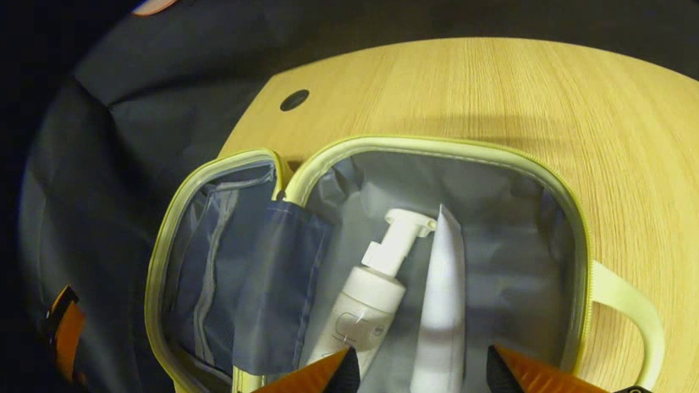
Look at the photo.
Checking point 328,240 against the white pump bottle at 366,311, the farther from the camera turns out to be point 328,240.
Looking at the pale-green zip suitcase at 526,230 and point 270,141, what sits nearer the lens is the pale-green zip suitcase at 526,230.
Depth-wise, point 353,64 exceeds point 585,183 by 0.246 metres.
